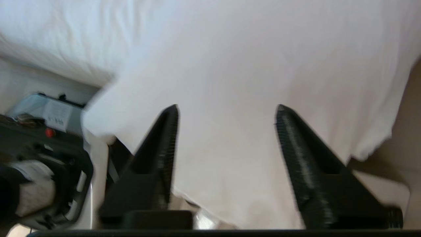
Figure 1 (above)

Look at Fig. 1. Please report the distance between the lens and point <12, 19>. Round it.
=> 44cm.
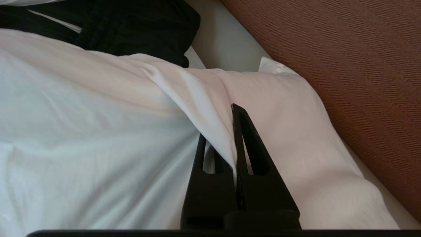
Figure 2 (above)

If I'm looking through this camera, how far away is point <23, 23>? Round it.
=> 32cm.
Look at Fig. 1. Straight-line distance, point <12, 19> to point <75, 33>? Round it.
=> 15cm.
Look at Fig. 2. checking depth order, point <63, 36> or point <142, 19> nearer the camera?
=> Point <63, 36>.
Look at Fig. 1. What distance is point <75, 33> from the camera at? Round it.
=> 42cm.
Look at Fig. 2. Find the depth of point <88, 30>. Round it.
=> 35cm.
